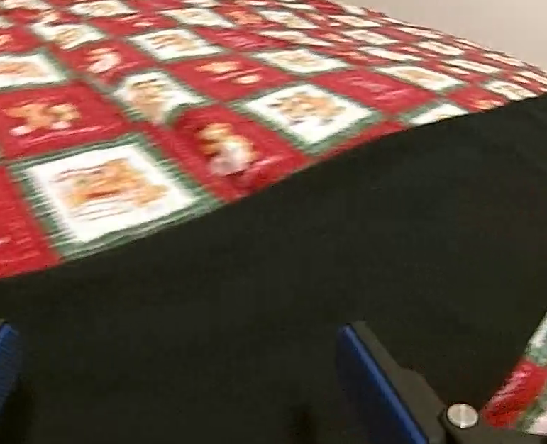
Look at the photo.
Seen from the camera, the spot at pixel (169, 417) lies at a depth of 12.8 centimeters.
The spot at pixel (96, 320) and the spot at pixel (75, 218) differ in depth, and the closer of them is the spot at pixel (96, 320).
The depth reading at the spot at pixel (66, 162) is 23.9 centimeters.
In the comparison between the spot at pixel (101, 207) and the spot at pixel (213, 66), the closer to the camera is the spot at pixel (101, 207).
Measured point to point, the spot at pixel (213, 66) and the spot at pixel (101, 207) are 22.9 centimeters apart.
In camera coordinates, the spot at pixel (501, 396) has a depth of 17.9 centimeters.
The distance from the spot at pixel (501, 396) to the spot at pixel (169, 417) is 15.6 centimeters.
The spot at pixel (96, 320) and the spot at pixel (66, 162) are 13.1 centimeters apart.
